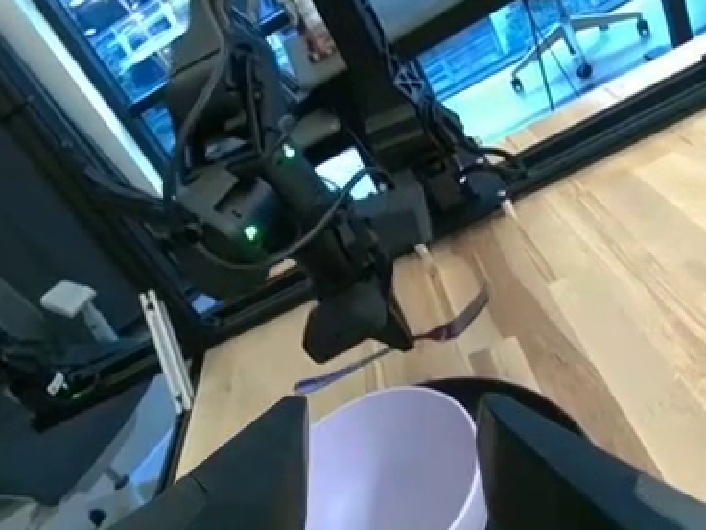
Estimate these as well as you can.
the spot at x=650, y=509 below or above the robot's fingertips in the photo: Below.
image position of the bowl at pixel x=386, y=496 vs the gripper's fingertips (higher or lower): Lower.
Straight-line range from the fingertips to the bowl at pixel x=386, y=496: 34 cm.
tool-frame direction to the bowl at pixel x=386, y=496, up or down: Down.
